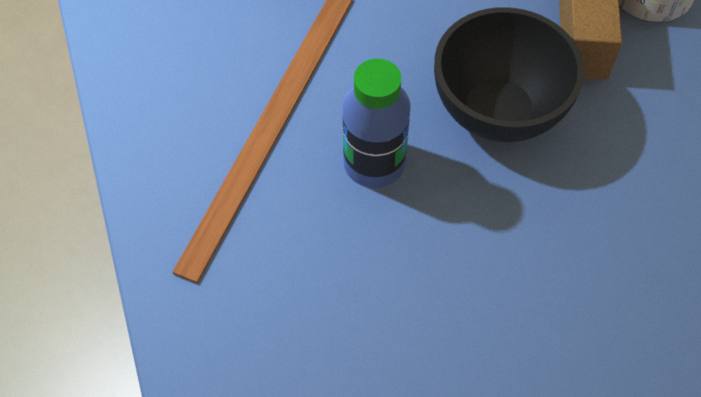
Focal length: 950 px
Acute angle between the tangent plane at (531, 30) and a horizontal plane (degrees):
80°
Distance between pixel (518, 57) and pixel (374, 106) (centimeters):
16 cm
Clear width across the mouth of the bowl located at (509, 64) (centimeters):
9 cm
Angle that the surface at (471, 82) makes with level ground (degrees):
45°
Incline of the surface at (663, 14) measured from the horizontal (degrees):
90°
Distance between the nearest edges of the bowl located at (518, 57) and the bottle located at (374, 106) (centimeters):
3 cm
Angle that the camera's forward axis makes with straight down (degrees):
30°
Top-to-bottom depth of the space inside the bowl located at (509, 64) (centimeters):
5 cm
